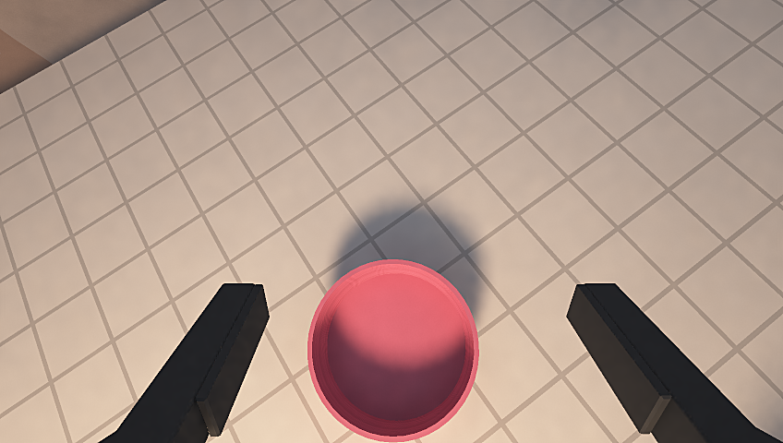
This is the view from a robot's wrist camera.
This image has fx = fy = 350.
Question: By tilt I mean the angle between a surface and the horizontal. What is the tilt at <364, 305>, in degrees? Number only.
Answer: 0

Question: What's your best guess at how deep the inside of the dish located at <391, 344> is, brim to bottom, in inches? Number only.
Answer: 1.2

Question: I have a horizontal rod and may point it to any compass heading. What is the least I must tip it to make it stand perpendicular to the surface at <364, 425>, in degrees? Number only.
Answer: 3

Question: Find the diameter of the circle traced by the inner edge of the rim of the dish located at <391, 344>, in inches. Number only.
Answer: 4.0

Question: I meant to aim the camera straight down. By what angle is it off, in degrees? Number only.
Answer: 18

